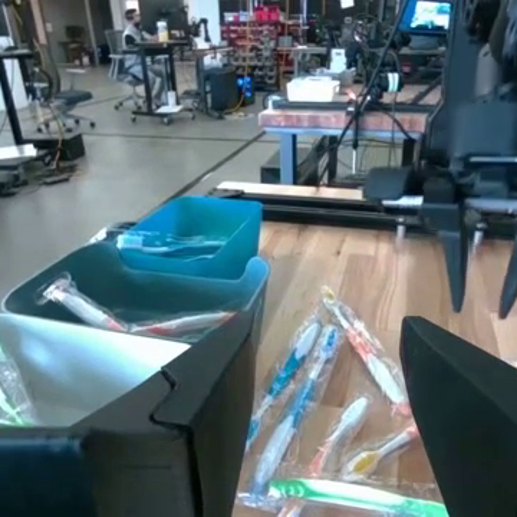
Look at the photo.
**Say the gripper slides left. Does it end up farther from the small rectangular blue plastic bin at pixel [144, 295]?
1) No
2) Yes**
1

**what move in the camera's directions, left/right, up/down and forward/back, gets the small rectangular blue plastic bin at pixel [144, 295] to where the toothbrush at pixel [306, 336] is?
1) left: 0.17m; down: 0.04m; back: 0.03m
2) right: 0.17m; up: 0.04m; back: 0.03m
3) left: 0.17m; up: 0.04m; back: 0.03m
4) right: 0.17m; down: 0.04m; back: 0.03m**
4

